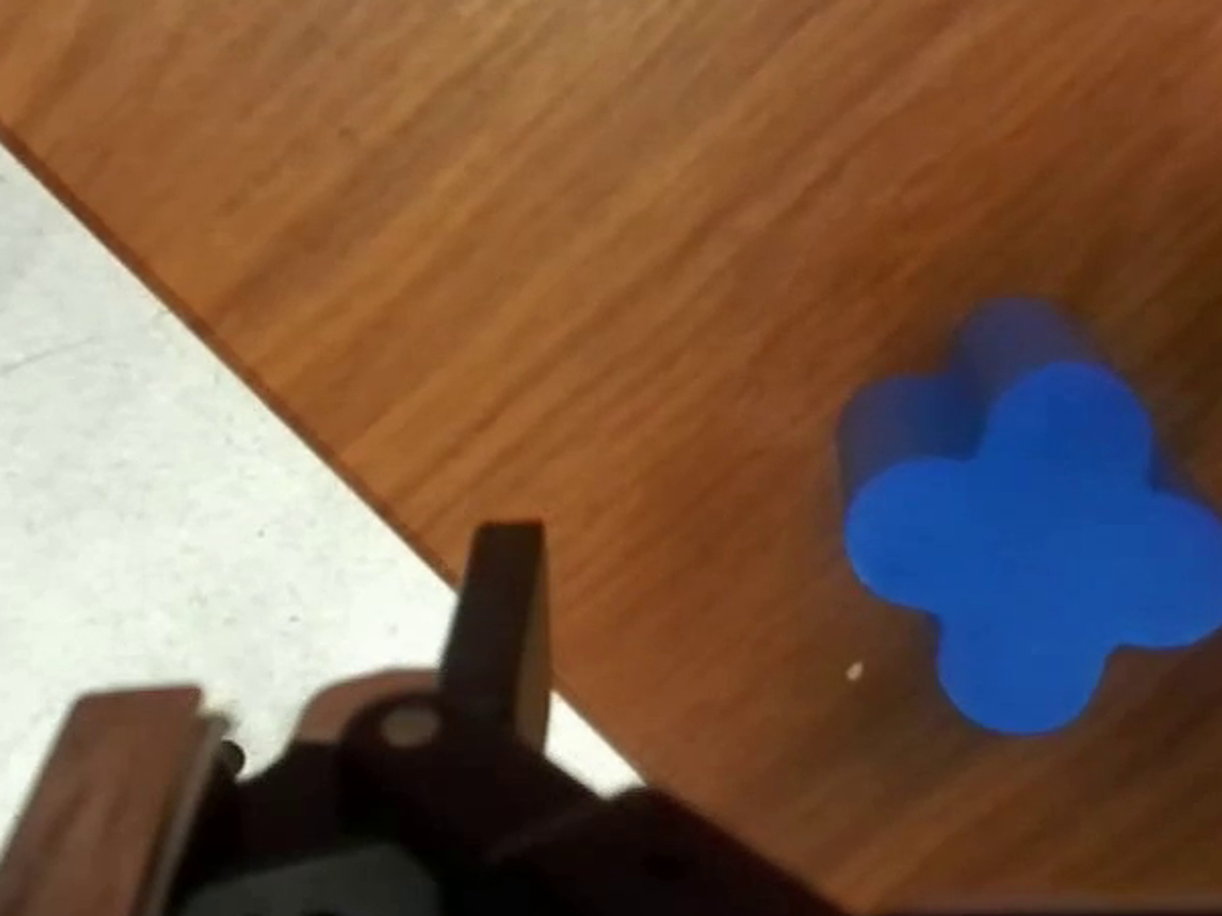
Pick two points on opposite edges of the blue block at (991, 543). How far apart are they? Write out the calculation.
Physical size ≈ 3.2 cm
Opposite edges: (903, 605), (1152, 431)
Size in the image = √((1152 − 903)² + (605 − 431)²) = 304 px
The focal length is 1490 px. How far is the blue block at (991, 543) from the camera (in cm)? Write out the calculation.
Depth = focal length × physical size ÷ size in the image = 1490 × 3.2 ÷ 304 = 15.7 cm
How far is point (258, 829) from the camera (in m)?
0.111
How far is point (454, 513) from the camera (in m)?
0.209
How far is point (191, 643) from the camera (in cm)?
102.9
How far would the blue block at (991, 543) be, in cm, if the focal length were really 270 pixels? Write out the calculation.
Depth = focal length × physical size ÷ size in the image = 270 × 3.2 ÷ 304 = 2.8 cm
